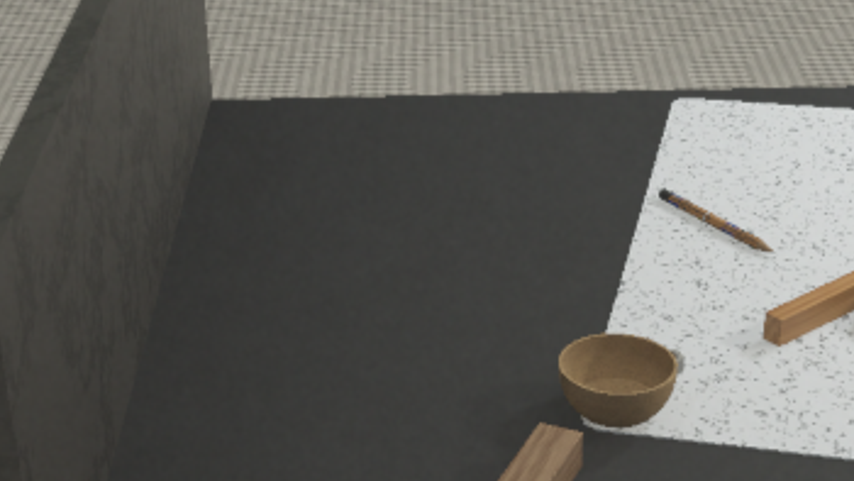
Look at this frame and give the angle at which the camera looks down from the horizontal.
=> approx. 27 deg
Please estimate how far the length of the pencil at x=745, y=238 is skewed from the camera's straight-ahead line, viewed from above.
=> approx. 34 deg
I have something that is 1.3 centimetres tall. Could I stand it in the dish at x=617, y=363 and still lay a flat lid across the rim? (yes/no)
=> yes
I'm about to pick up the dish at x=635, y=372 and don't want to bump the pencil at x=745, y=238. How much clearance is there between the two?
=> approx. 20.6 centimetres
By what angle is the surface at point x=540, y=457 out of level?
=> approx. 0 deg
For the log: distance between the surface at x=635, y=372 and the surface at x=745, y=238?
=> approx. 22.2 centimetres
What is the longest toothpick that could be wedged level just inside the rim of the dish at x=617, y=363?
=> approx. 7.2 centimetres
